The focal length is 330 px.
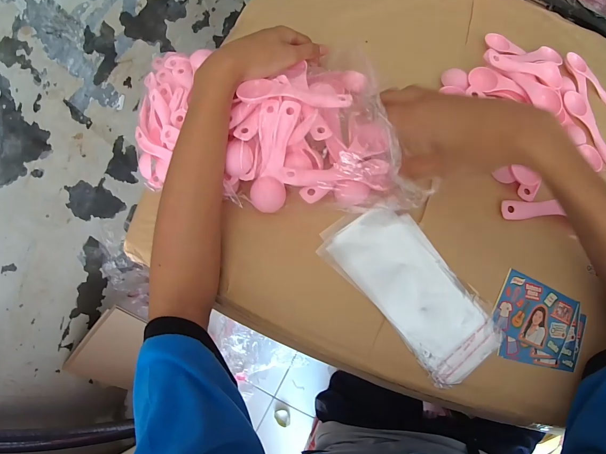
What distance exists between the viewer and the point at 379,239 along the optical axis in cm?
30.5

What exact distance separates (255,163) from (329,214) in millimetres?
90

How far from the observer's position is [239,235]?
34.2 centimetres

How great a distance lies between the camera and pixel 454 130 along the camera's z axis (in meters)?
0.204

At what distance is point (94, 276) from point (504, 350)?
107.1cm

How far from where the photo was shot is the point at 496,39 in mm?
324

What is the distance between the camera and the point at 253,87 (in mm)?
299

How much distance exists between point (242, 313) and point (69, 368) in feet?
3.284

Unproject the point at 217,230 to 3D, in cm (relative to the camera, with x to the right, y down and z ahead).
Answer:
(-8.2, 0.4, 30.9)

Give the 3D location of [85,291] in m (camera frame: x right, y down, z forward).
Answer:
(-0.697, 0.207, 0.864)

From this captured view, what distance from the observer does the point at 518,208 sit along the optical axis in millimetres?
279

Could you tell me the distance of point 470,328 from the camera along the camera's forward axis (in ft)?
0.849

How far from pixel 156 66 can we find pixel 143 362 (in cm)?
37.7

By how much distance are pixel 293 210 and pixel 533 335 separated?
0.274 m

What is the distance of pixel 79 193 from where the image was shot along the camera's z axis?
749 mm

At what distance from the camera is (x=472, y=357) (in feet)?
0.821

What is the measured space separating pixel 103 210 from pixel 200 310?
0.764m

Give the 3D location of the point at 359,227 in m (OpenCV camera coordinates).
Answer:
(0.054, 0.001, 0.316)
